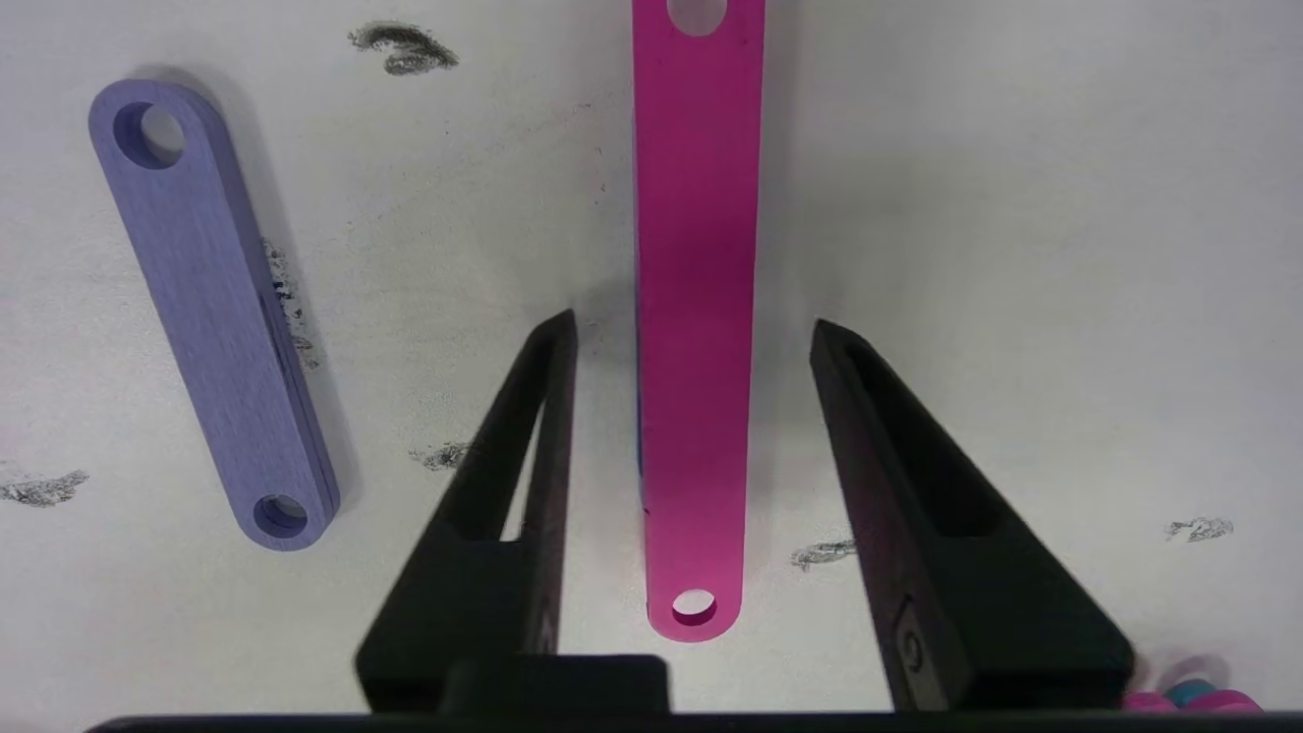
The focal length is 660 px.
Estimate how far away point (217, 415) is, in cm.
12.2
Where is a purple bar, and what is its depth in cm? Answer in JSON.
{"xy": [208, 304], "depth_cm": 11.4}
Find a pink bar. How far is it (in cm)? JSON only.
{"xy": [697, 304], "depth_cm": 11.2}
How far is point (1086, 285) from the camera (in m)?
0.132
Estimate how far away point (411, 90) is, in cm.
11.3
